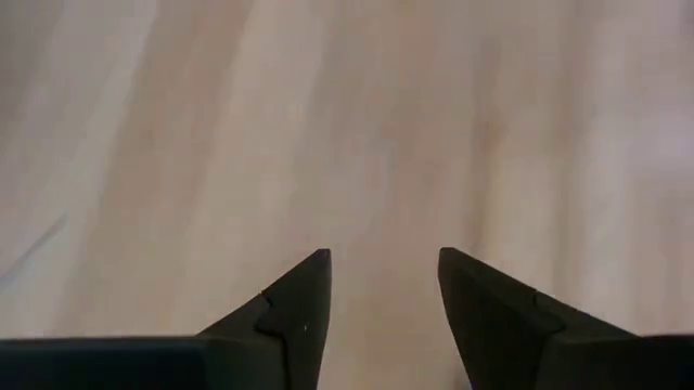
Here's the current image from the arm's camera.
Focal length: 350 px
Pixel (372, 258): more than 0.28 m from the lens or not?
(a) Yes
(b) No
b
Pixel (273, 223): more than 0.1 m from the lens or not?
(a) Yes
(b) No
a
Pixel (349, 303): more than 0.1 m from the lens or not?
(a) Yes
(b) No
a
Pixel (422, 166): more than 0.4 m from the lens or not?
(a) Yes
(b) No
b
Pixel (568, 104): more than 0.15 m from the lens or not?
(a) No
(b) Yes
b
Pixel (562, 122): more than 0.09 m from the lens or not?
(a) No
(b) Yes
b
